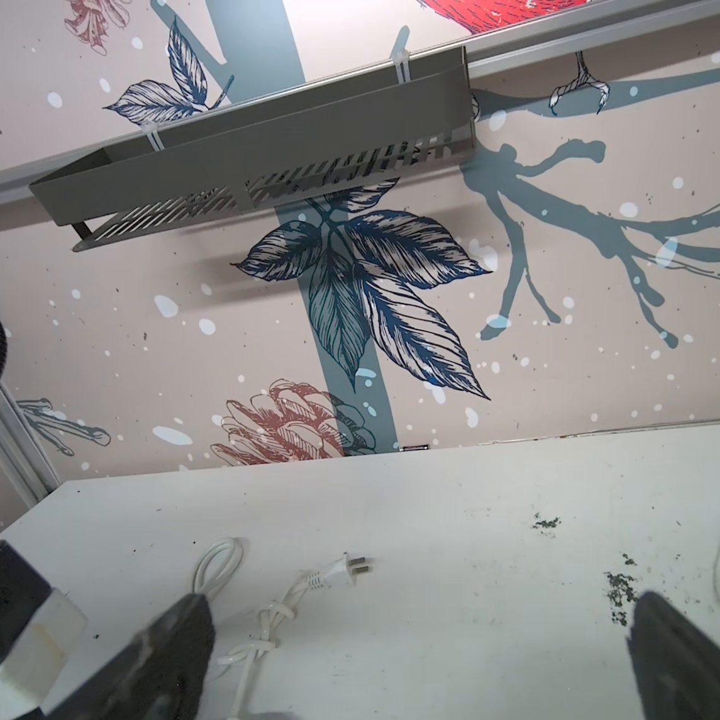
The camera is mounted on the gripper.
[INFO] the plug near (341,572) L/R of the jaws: left
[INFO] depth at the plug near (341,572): 0.425 metres
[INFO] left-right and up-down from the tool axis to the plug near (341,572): 0.077 metres left, 0.273 metres down
